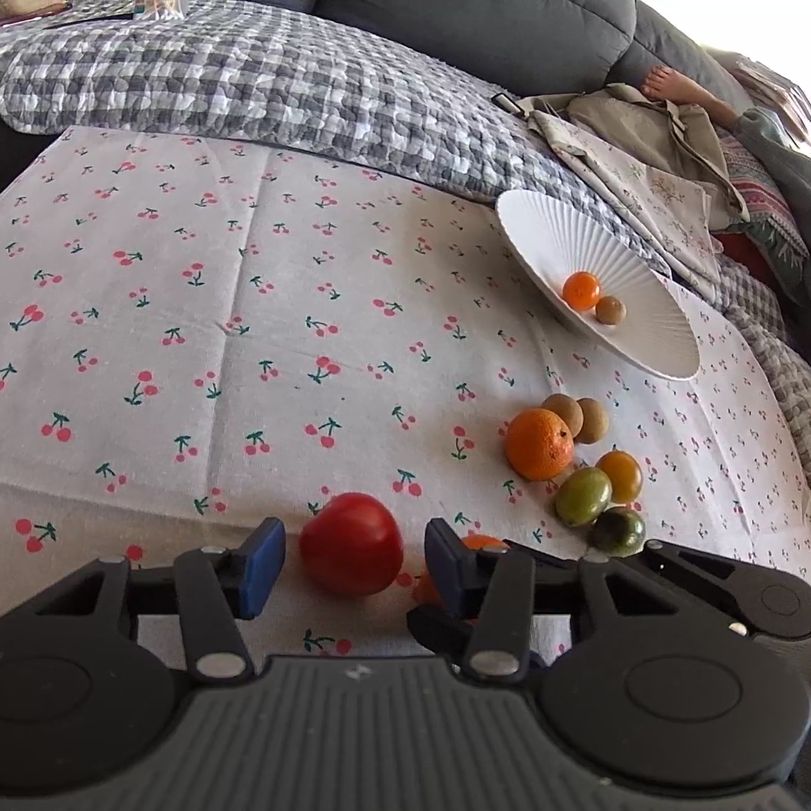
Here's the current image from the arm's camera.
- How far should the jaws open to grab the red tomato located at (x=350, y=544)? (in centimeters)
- roughly 3.7 centimeters
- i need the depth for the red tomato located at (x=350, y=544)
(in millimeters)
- roughly 153 millimeters
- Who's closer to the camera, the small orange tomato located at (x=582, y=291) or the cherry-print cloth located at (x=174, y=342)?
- the cherry-print cloth
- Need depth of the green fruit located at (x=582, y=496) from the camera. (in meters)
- roughly 0.213 meters
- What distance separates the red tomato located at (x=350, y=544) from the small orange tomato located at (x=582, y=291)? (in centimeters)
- roughly 28.6 centimeters
